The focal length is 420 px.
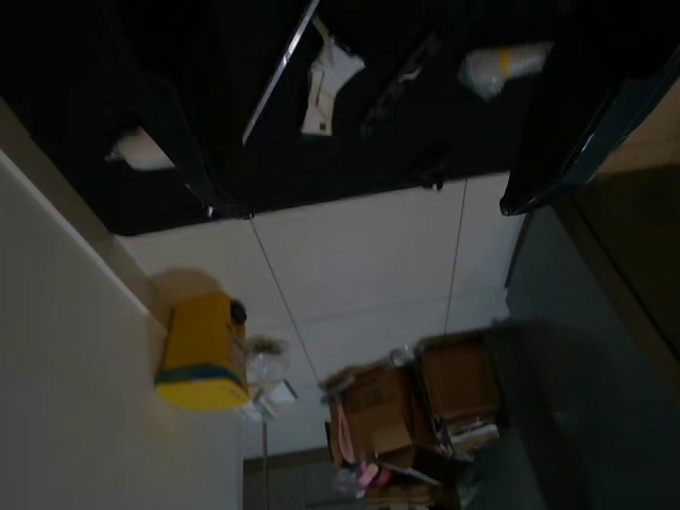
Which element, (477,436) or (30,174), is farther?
(477,436)

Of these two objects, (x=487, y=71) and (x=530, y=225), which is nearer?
(x=487, y=71)

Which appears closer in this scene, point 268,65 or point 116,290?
point 268,65

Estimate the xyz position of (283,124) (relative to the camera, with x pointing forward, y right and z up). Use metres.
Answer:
(0.824, -0.109, 0.259)

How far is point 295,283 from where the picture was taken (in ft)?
4.06

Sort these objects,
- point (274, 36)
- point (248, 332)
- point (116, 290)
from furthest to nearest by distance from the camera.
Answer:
point (248, 332), point (116, 290), point (274, 36)

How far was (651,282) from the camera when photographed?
0.84 m

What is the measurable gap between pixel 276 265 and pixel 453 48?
0.68 meters

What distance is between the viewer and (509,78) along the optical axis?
2.449 feet

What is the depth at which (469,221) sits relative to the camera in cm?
111.8

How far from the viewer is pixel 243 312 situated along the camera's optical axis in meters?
1.29

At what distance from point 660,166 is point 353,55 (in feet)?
2.80

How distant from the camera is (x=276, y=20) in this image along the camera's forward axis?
67.7 cm

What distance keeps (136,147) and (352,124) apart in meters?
0.40

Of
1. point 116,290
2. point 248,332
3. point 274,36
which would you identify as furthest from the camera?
point 248,332

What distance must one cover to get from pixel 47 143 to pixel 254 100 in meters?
0.40

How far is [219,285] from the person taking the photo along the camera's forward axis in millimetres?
1203

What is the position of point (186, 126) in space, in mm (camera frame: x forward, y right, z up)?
(75, -27, 23)

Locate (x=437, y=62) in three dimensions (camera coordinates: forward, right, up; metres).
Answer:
(0.761, 0.177, 0.353)

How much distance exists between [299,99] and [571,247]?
65.9cm

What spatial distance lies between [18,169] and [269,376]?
3.230ft

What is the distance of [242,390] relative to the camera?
112.0 centimetres

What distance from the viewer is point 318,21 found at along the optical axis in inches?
26.31
